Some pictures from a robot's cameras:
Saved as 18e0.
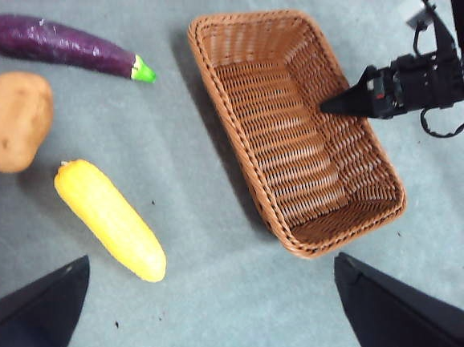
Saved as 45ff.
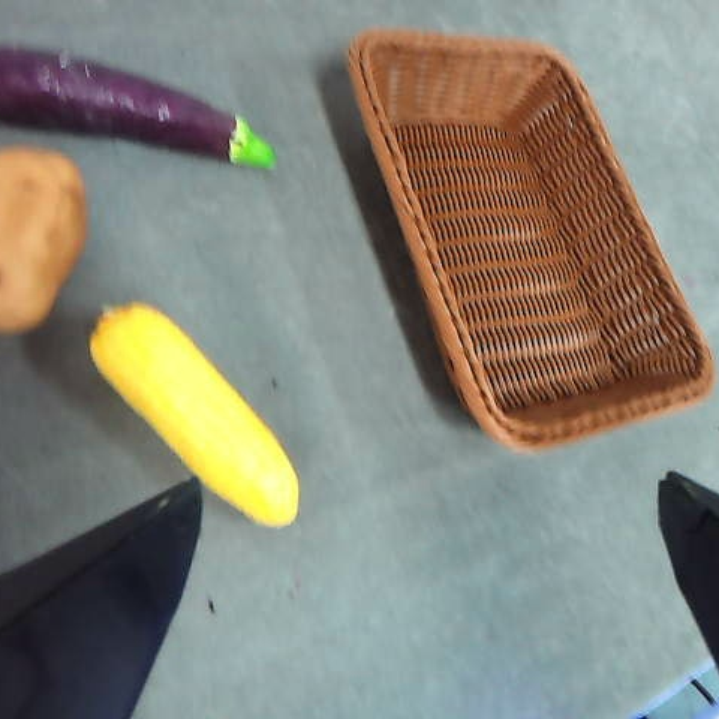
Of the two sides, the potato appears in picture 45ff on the left.
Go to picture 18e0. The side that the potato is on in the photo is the left.
